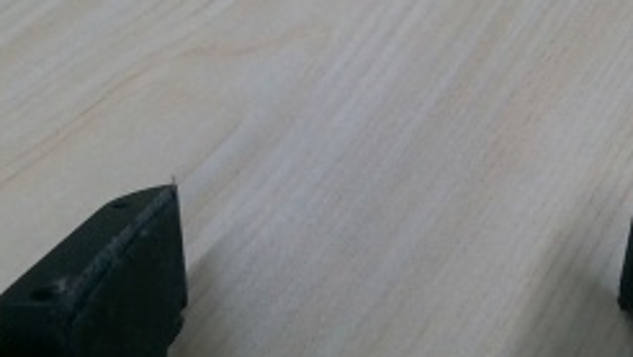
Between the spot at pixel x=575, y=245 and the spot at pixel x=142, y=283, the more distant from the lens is the spot at pixel x=575, y=245.
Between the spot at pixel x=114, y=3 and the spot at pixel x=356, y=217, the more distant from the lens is the spot at pixel x=114, y=3.
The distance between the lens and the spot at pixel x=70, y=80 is 130 millimetres.
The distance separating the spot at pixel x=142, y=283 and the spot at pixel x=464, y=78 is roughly 83 millimetres.
